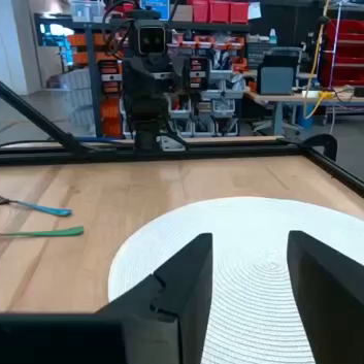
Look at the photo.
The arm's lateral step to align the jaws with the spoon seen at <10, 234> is twenty-nine centimetres to the left.
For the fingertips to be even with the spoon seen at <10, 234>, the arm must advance twenty-nine centimetres.
